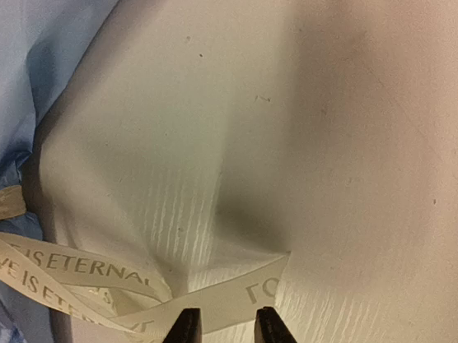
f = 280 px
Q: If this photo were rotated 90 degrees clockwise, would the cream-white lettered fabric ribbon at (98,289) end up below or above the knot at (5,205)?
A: below
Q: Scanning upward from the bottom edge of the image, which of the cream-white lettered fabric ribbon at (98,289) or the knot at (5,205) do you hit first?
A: the cream-white lettered fabric ribbon
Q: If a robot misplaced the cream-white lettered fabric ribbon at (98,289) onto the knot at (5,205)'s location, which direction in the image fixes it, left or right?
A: right
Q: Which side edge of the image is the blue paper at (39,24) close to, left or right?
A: left
